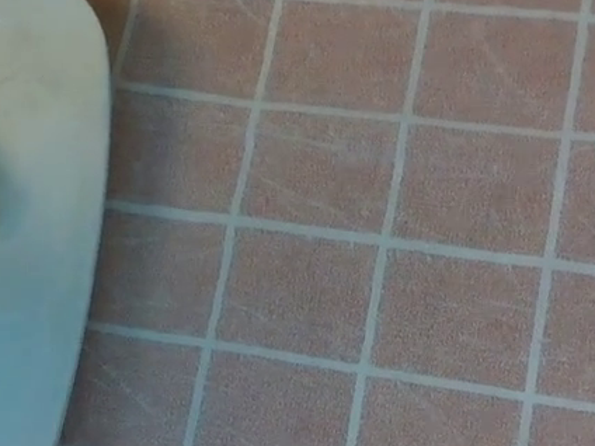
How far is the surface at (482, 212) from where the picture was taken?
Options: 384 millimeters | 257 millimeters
384 millimeters

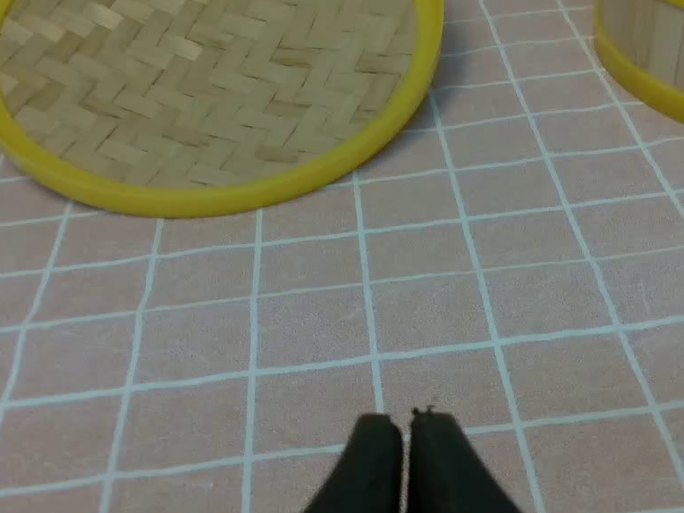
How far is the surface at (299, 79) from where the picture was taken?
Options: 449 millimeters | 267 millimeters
449 millimeters

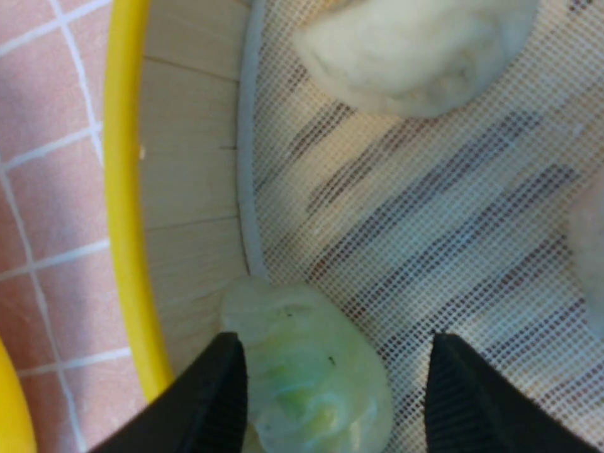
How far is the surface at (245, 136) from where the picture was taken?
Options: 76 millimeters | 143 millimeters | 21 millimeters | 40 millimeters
143 millimeters

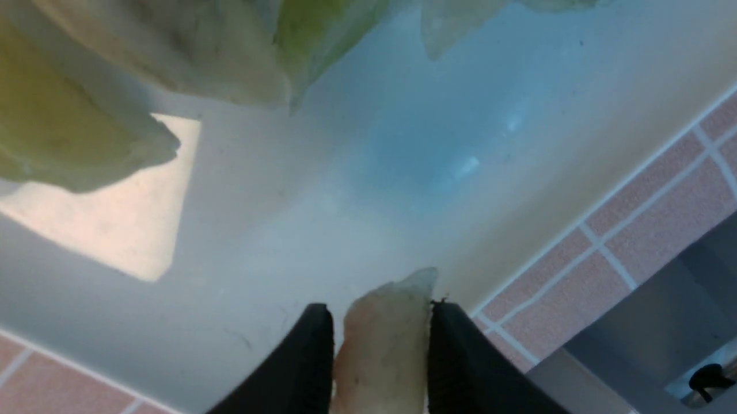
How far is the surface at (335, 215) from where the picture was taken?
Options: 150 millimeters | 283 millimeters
150 millimeters

